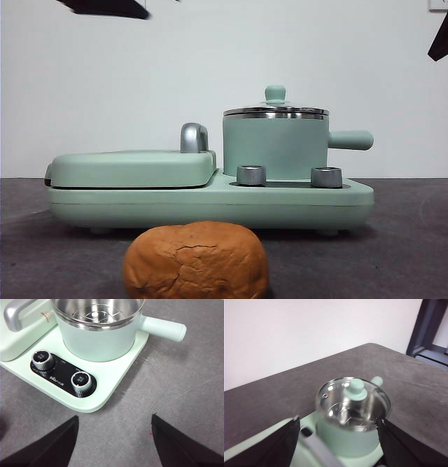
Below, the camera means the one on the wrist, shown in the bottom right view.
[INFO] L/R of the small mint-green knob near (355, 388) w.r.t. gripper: right
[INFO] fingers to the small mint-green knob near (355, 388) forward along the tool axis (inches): 7
